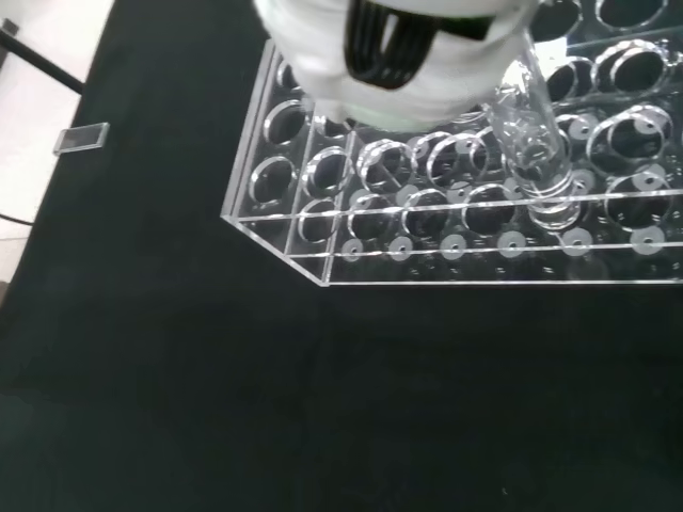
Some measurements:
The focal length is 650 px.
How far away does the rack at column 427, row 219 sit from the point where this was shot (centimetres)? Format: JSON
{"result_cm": 27.8}
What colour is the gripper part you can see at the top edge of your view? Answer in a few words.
White and black
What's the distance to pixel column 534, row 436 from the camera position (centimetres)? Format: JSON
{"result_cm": 23.1}
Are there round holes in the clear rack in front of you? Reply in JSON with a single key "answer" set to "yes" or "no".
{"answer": "yes"}
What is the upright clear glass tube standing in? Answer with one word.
Rack
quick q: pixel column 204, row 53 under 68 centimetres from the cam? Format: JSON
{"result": true}
